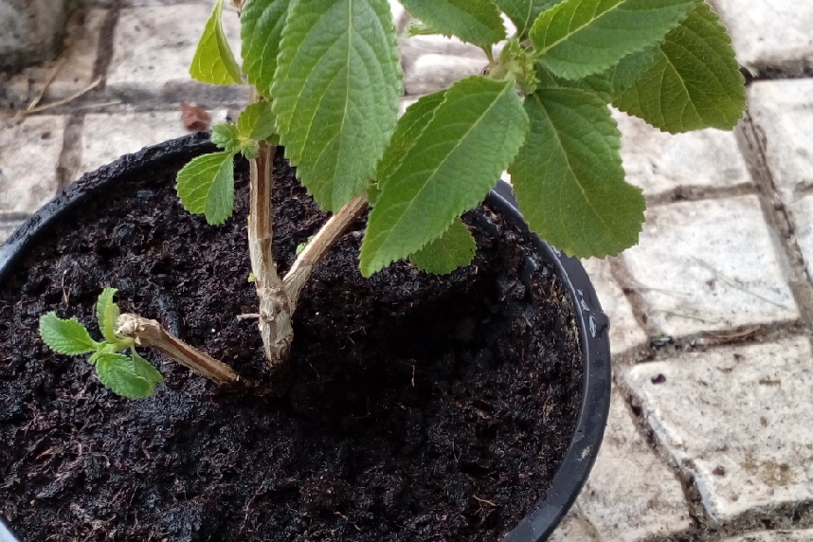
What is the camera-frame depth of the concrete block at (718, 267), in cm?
47.8
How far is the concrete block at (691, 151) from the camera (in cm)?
51.2
